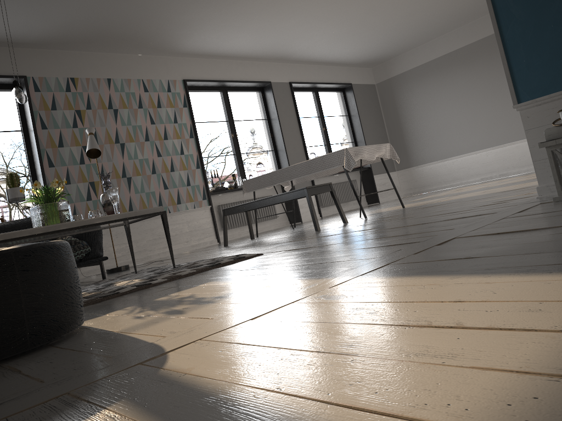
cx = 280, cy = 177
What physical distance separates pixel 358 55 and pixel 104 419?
31.4ft

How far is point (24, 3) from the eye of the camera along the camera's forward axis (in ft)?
16.8

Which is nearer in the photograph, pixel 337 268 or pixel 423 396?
pixel 423 396

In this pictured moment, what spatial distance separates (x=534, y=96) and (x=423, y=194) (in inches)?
251

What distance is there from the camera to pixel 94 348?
1371 mm

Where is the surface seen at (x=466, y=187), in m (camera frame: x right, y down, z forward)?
(3.15, 0.17, 8.26)

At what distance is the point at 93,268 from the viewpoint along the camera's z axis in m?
6.17

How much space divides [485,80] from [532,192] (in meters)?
6.11

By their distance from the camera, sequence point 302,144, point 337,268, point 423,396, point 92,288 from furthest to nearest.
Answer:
point 302,144
point 92,288
point 337,268
point 423,396

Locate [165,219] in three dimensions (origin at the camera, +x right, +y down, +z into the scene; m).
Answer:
(-0.88, 0.32, 3.71)

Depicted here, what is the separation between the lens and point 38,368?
127 cm

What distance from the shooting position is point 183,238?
708 centimetres

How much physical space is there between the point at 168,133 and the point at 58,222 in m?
3.93

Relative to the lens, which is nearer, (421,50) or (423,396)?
(423,396)

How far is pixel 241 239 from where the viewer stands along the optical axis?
7.24 metres

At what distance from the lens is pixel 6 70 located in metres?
5.97

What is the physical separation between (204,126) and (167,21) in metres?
39.6

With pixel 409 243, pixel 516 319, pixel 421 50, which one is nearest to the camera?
pixel 516 319

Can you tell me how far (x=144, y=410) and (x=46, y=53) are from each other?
655 centimetres

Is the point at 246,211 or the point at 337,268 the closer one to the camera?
the point at 337,268

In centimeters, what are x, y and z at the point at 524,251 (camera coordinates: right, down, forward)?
(70, 21, 140)

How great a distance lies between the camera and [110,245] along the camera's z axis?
6.37 metres

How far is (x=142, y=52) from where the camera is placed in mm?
7163
